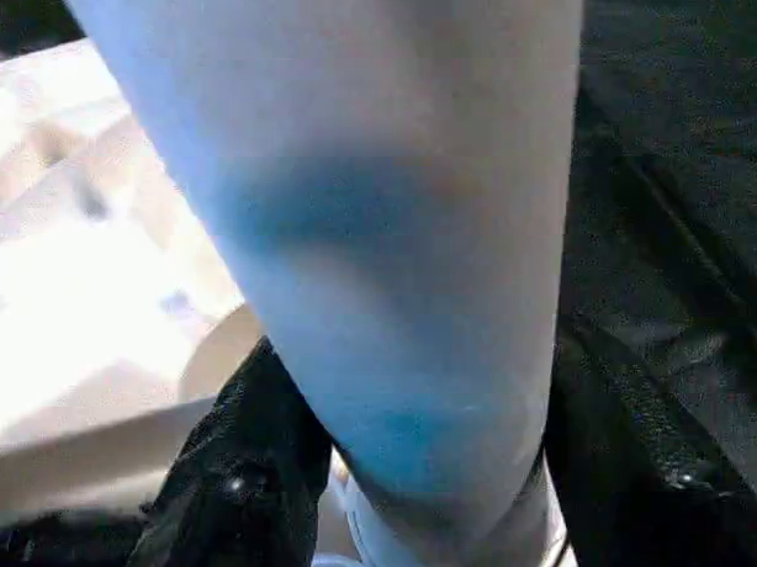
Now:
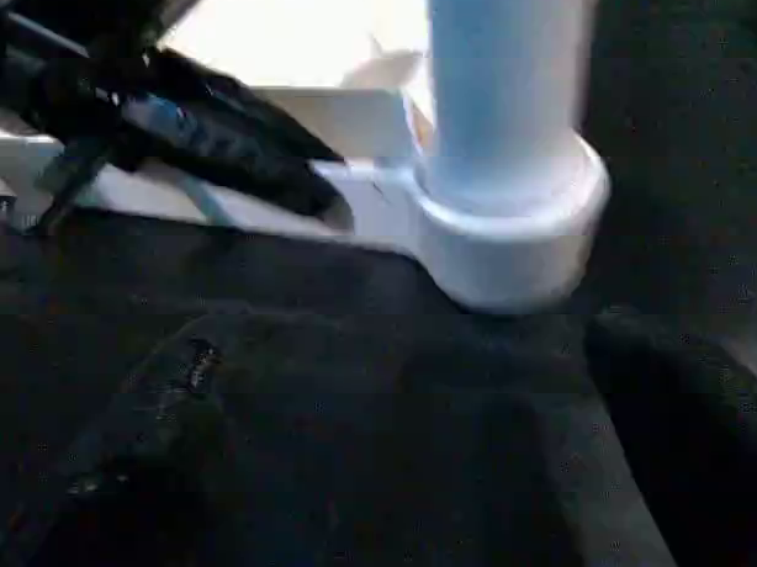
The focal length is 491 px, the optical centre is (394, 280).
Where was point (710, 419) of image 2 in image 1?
on the gripper
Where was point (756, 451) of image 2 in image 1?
on the gripper
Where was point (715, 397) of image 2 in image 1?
on the gripper
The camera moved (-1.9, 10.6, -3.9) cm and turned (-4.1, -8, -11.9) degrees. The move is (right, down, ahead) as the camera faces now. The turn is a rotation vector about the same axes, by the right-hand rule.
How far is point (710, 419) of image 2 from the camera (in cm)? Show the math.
Same point in image 1: it moves with the camera, so can't triangulate
Depth ~ 6.0 cm
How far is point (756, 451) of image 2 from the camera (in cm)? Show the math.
Same point in image 1: it moves with the camera, so can't triangulate
Depth ~ 5.5 cm
